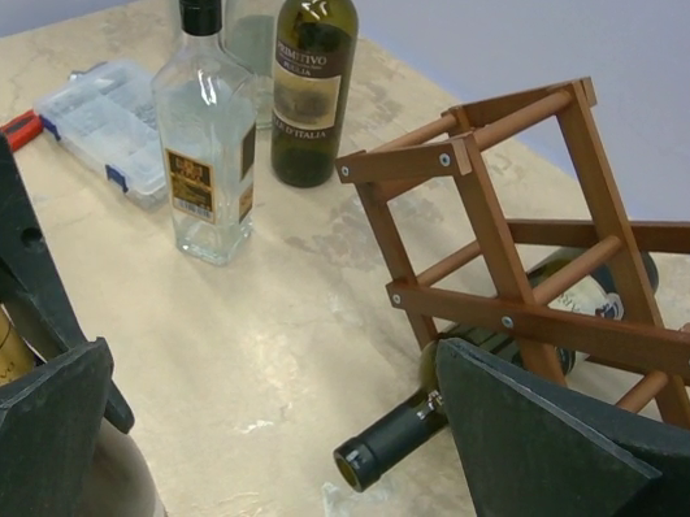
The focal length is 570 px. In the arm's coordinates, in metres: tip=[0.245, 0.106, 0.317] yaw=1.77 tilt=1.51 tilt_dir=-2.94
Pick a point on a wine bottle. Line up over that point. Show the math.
Wine bottle: at (412, 422)
Where the gripper would land: below the image
Offset right in the image ≈ 0.097 m
Offset up in the image ≈ 0.076 m
Image right, in the arm's axes = (cos(yaw), sin(yaw)) = (cos(1.77), sin(1.77)) = (-0.198, 0.980)
Image up, in the arm's axes = (-sin(yaw), cos(yaw)) = (-0.980, -0.198)
Move = offset right × image right + offset up × image up = 0.097 × (-0.198, 0.980) + 0.076 × (-0.980, -0.198) = (-0.094, 0.080) m
Target = tip + move = (0.245, 0.106) + (-0.094, 0.080) = (0.151, 0.186) m
Distance to move = √((-0.094)² + 0.080²) = 0.123 m
Lined up already (within 0.02 m)? 0.123 ≥ 0.02, so no
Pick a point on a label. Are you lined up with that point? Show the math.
Label: at (190, 173)
Where the gripper would land: below the image
Offset right in the image ≈ -0.061 m
Offset up in the image ≈ 0.268 m
Image right, in the arm's axes = (cos(yaw), sin(yaw)) = (cos(1.77), sin(1.77)) = (-0.198, 0.980)
Image up, in the arm's axes = (-sin(yaw), cos(yaw)) = (-0.980, -0.198)
Move = offset right × image right + offset up × image up = -0.061 × (-0.198, 0.980) + 0.268 × (-0.980, -0.198) = (-0.251, -0.113) m
Target = tip + move = (0.245, 0.106) + (-0.251, -0.113) = (-0.006, -0.007) m
Distance to move = √((-0.251)² + (-0.113)²) = 0.275 m
Lined up (within 0.02 m)? 0.275 ≥ 0.02, so no
